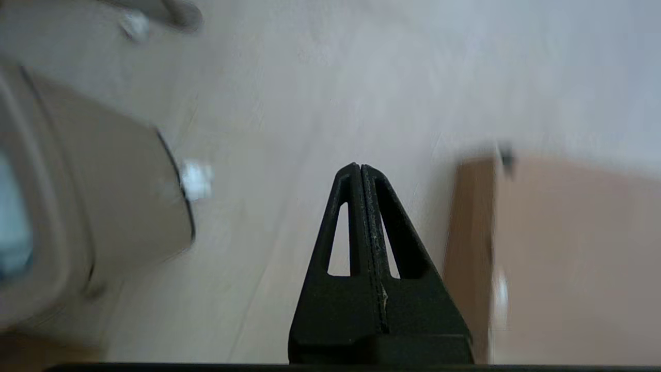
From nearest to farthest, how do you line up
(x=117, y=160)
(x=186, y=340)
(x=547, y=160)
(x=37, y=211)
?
(x=37, y=211) < (x=117, y=160) < (x=547, y=160) < (x=186, y=340)

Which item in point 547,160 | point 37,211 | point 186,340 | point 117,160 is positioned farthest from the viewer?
point 186,340

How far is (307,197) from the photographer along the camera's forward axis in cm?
63.6

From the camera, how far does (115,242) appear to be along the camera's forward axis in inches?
14.05

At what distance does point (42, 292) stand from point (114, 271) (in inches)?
3.28

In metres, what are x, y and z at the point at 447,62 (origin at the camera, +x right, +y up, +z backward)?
(0.222, 0.244, -0.632)

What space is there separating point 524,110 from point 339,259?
458mm

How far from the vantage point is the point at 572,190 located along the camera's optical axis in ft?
1.631

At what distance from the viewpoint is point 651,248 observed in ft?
1.613

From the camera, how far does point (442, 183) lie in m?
0.655

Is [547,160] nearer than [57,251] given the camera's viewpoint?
No

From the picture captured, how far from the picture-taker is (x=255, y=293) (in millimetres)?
617

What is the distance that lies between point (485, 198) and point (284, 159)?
0.357m

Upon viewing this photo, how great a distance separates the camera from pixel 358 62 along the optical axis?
2.054ft

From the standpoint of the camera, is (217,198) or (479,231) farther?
(217,198)

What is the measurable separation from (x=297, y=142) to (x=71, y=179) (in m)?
0.383

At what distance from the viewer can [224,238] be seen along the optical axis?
0.622 meters

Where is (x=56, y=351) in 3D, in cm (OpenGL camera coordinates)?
(-47.3, -27.8, -56.6)

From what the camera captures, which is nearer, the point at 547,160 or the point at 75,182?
the point at 75,182

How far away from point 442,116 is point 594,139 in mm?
310

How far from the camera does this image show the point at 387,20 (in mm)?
620

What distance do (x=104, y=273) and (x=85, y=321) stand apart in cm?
38.1

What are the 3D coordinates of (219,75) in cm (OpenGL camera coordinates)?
(-21.0, 21.6, -62.2)
